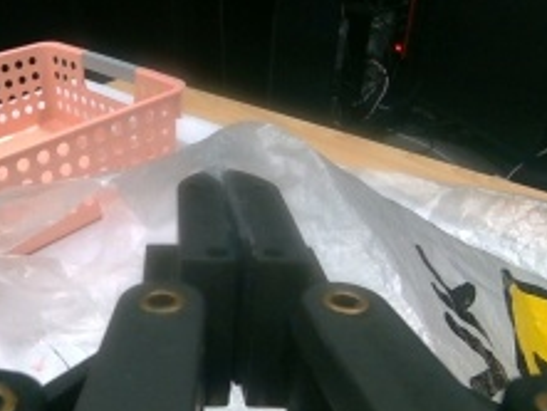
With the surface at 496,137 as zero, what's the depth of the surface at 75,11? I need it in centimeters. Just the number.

-52

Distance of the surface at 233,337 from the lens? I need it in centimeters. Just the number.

8

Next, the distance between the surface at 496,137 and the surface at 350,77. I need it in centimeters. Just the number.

51

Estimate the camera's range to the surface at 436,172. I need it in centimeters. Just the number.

51

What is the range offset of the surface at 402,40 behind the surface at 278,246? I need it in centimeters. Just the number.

195

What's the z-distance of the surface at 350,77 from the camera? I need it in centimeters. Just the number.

198

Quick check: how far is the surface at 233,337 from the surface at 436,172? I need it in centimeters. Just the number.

45

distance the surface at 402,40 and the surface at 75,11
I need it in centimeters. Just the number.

120

